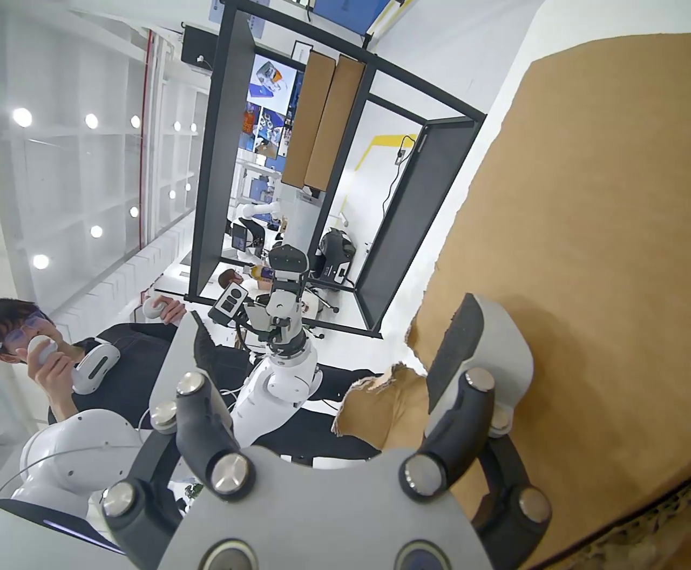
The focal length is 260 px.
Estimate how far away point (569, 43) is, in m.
0.265
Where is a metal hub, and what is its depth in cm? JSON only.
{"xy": [119, 499], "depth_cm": 6.4}
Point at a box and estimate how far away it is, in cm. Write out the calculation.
Position in the image: (320, 66)
Edge pixels: (289, 184), (323, 55)
Span in pixels = √((323 − 289)² + (184 − 55)²) = 133 px
True span ≈ 32.2 cm
Distance = focal length × true span / span in pixels = 260 × 32.2 / 133 = 62.9 cm
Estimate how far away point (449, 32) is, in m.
1.700
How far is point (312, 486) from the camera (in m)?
0.062
